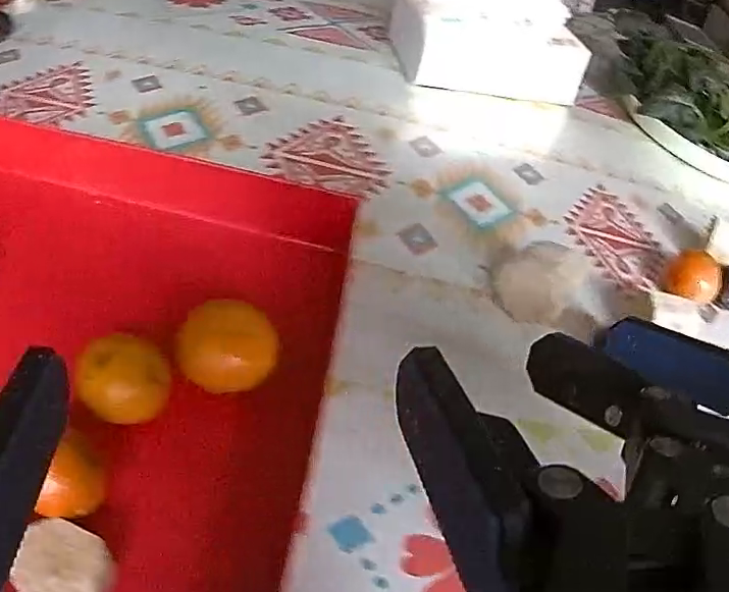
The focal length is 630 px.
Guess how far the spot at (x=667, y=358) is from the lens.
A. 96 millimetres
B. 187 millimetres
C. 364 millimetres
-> B
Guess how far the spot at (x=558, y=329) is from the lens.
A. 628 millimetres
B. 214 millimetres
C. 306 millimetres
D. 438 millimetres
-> C
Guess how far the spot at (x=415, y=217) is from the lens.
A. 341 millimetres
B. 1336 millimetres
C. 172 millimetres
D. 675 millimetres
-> A
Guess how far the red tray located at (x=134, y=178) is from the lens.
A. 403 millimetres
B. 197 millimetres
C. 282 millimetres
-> C
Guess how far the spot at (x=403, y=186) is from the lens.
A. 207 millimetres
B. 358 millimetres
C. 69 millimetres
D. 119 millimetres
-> B
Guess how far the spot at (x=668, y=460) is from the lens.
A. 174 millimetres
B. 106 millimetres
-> B
